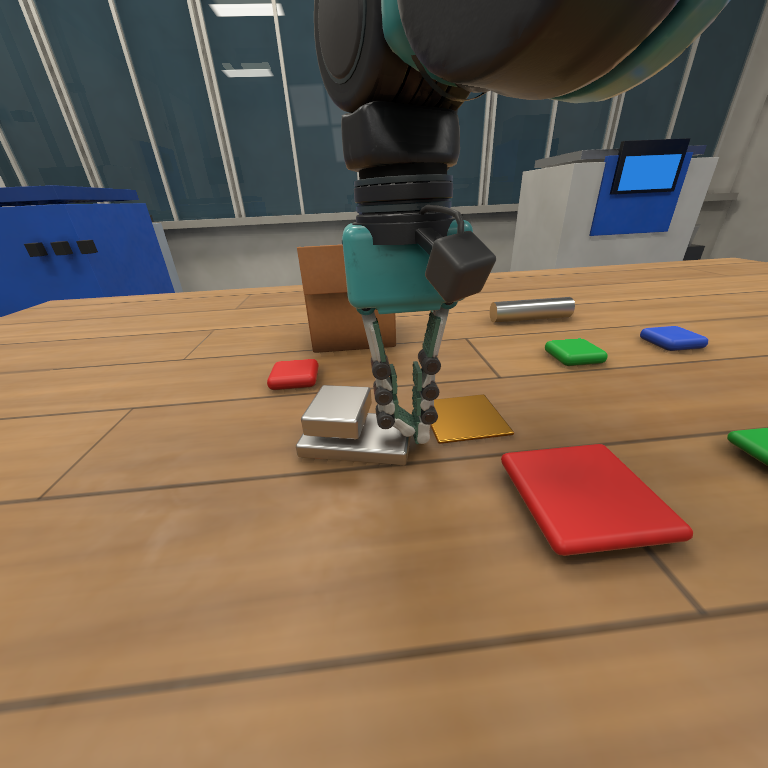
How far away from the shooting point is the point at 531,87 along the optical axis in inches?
4.91

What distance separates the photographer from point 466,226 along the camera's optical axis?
21.2cm

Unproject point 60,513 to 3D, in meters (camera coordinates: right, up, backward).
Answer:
(-0.251, -0.100, -0.264)

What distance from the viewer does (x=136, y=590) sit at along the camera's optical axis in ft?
0.682

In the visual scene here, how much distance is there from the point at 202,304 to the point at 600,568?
89.0 cm

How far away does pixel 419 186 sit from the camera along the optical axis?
0.194 metres

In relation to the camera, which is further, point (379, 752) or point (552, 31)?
point (379, 752)

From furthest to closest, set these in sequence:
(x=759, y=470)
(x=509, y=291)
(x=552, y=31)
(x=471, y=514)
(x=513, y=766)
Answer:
(x=509, y=291)
(x=759, y=470)
(x=471, y=514)
(x=513, y=766)
(x=552, y=31)

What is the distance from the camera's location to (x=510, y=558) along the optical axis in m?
0.216

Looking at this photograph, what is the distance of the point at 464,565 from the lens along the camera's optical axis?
213 mm

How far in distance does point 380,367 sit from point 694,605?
0.233 m

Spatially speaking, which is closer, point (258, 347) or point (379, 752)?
point (379, 752)

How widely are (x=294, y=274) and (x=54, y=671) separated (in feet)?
13.828

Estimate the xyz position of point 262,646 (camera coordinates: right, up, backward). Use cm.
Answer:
(-6.4, -13.8, -17.9)

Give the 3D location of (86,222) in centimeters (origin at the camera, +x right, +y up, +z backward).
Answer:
(-153.8, 83.5, -176.2)

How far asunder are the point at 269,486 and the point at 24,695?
0.509 feet

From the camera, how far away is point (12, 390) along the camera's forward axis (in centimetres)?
45.6

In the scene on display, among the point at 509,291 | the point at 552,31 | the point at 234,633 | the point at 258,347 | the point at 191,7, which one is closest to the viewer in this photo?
the point at 552,31

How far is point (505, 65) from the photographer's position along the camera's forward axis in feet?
0.351

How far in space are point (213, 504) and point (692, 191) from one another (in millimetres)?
3205

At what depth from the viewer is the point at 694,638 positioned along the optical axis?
6.83 inches

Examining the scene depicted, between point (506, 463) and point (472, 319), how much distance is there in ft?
1.357

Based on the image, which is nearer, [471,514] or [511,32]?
[511,32]
